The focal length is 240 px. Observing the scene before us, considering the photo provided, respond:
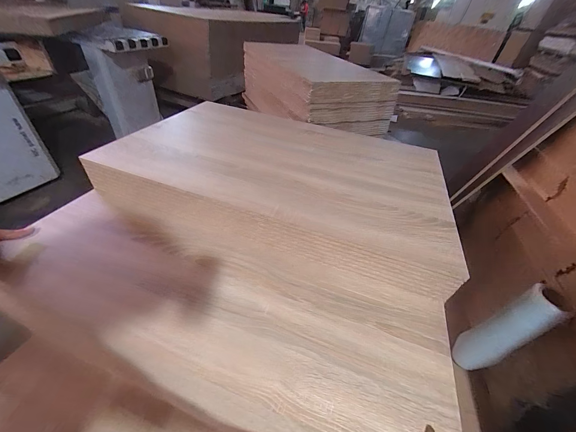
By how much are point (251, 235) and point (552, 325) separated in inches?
41.75

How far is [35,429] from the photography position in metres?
0.77

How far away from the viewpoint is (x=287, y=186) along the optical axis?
61.8 centimetres

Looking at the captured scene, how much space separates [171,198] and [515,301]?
3.902 feet

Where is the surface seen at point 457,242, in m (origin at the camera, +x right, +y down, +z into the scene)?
(0.355, 0.056, 0.509)

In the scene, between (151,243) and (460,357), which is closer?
(151,243)

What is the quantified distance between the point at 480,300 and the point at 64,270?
1720 millimetres

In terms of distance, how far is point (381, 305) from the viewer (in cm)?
49.3

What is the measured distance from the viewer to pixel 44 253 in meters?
0.53

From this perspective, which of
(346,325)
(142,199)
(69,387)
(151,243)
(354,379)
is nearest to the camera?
(354,379)

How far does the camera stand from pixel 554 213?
39.31 inches

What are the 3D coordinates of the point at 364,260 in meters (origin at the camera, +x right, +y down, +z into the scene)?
(0.159, 0.093, 0.507)

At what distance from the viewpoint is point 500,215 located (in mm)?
1259

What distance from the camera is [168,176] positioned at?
23.51 inches

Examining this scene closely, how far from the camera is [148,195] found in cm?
63.2

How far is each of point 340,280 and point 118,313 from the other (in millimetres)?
433

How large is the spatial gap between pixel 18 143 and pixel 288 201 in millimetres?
2334

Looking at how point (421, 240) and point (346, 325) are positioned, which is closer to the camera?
point (346, 325)

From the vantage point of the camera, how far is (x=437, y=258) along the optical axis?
1.539ft

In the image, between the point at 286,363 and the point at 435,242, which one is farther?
the point at 435,242

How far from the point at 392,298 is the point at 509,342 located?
795mm

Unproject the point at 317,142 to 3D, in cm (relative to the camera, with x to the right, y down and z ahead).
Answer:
(10.0, -25.3, 83.5)

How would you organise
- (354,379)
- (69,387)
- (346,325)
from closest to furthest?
(354,379), (346,325), (69,387)
